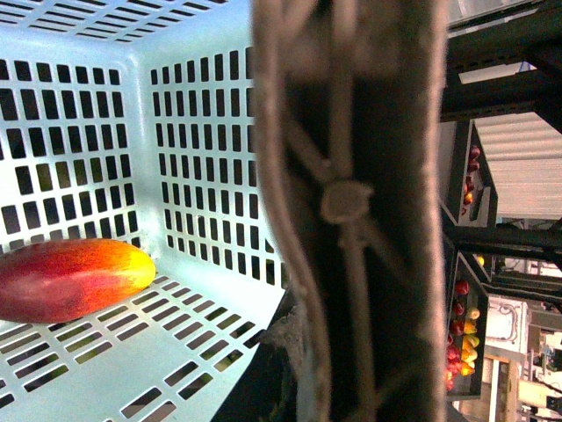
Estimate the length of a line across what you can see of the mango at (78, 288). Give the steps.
Physical span ≈ 5.7 cm
Opposite edges: (78, 240), (78, 318)
Span in the image = 318 - 240 = 78 px
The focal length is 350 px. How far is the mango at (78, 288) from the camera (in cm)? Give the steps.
Depth = focal length * physical span / span in the image = 350 * 5.7 / 78 = 25.6 cm
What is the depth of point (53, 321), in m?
0.242
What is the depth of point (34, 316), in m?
0.231
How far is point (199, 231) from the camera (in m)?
0.317
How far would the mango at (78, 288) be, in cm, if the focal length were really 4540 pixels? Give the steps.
Depth = focal length * physical span / span in the image = 4540 * 5.7 / 78 = 331.8 cm
